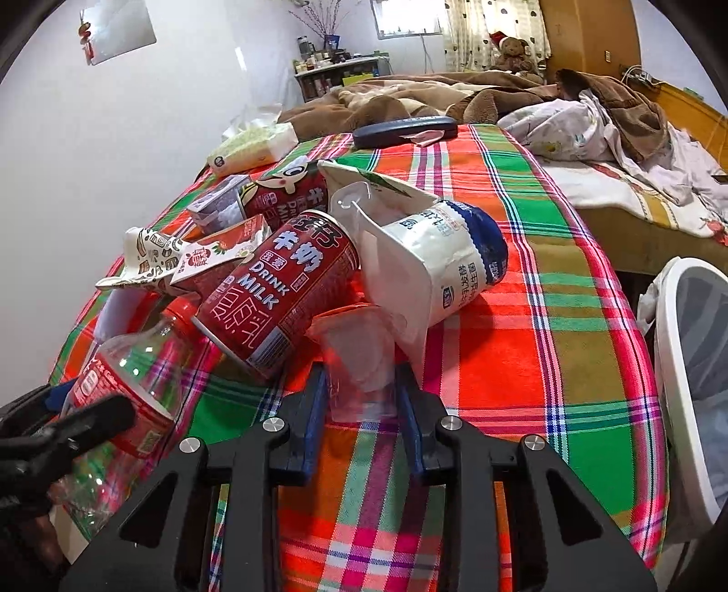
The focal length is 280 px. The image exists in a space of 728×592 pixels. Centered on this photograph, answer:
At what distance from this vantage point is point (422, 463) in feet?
0.212

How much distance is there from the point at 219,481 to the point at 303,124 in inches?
24.49

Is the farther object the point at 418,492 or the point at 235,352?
the point at 235,352

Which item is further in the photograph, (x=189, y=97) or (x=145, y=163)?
(x=189, y=97)

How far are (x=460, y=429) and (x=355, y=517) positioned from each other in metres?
0.059

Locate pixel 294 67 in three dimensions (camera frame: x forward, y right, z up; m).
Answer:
(1.665, -0.518, 1.941)

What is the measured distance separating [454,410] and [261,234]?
151 millimetres

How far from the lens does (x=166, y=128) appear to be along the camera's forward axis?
0.898 metres

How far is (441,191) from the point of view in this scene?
226 mm

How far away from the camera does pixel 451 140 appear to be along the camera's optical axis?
1.034 feet

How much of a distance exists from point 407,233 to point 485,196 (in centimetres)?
15.3

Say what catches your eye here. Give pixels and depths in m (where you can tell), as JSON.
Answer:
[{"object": "red milk can", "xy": [278, 296], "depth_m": 0.120}, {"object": "white mesh bin", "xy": [692, 364]}, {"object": "plaid cloth", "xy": [546, 342], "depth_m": 0.118}, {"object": "unmade bed", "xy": [455, 96]}, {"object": "white yogurt cup", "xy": [437, 269], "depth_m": 0.104}, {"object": "clear plastic cup", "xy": [360, 360]}]

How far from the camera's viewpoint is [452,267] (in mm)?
108

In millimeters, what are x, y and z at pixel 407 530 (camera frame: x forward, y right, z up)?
(79, 20, -87)

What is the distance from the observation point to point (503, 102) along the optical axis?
427 mm

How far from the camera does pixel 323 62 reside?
1671 mm

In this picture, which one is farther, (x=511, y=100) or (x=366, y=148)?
(x=511, y=100)

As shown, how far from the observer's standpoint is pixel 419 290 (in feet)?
0.340
